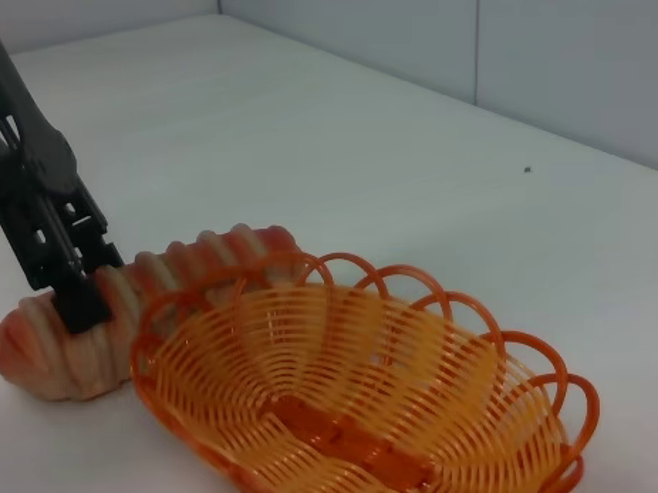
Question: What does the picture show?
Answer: A black gripper is at a ridged, bread-like item beside an orange woven basket on a white surface.

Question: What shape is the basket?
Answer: Oval with a looped rim

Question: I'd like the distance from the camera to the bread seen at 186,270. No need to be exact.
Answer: 0.39 m

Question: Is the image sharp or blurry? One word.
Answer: Blurry

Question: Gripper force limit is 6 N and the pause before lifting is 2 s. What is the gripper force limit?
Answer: The gripper force limit is 6 N.

